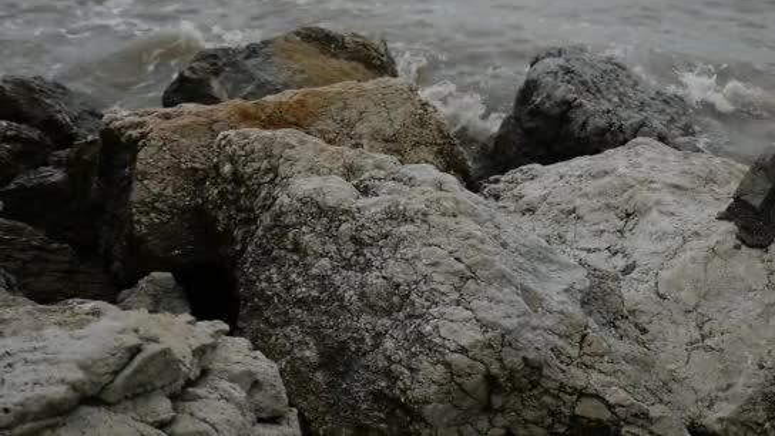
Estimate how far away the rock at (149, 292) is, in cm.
503.1
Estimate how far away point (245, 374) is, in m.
3.598
